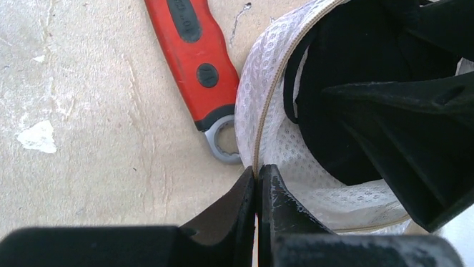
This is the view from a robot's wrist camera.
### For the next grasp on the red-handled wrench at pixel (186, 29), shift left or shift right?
Left.

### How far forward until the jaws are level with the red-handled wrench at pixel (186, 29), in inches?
3 inches.

